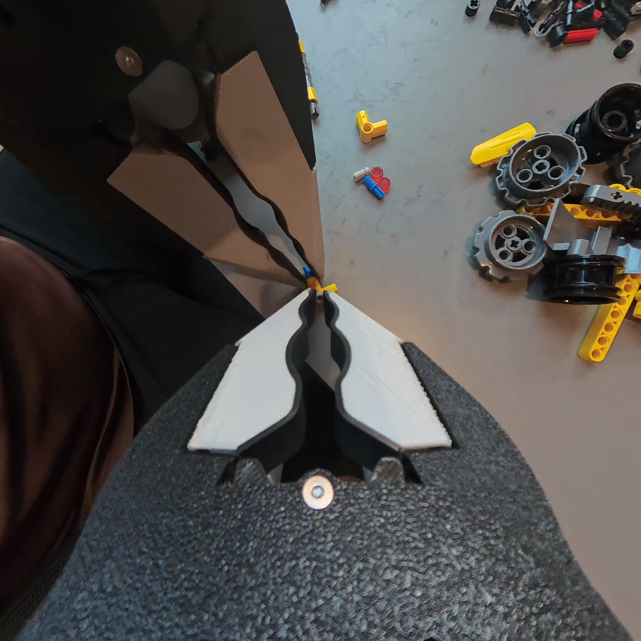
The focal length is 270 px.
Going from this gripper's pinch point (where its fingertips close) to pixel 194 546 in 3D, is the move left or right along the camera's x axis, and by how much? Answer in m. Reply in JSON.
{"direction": "left", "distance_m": 0.020}

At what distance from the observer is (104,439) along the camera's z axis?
255 mm

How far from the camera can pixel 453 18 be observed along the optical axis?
0.168 meters

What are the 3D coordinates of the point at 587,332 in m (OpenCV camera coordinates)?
(0.153, 0.007, 0.154)

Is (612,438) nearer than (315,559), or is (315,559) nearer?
(315,559)

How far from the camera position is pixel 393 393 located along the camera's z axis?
0.077 meters

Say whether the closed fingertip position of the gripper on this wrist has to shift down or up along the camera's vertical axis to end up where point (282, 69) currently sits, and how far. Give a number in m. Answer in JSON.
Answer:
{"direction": "up", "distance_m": 0.067}

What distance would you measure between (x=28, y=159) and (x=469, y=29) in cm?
23.9

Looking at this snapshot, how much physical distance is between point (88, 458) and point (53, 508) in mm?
41

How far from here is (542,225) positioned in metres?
0.145

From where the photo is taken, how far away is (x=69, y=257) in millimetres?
296

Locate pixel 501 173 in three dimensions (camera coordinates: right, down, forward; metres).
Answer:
(0.103, -0.084, 0.153)

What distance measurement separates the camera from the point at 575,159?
0.139 m

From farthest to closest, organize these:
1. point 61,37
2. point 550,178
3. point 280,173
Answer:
point 550,178, point 280,173, point 61,37

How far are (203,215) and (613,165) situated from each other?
22.6cm

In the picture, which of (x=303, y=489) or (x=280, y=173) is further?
(x=280, y=173)

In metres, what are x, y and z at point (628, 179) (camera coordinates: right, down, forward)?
(0.169, -0.077, 0.147)

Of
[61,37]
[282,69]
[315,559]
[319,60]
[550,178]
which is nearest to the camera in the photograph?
[315,559]

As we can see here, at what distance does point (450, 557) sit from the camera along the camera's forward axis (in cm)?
4.4

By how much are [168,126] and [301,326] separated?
0.307 feet

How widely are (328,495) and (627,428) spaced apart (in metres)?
0.198

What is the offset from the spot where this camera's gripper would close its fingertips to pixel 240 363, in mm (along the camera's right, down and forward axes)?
(-26, 28, -65)

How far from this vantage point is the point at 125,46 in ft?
0.231

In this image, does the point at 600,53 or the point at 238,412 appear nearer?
the point at 238,412

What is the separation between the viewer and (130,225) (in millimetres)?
101

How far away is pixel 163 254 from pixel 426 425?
1.215 feet

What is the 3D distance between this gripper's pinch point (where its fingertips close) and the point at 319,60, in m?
0.156
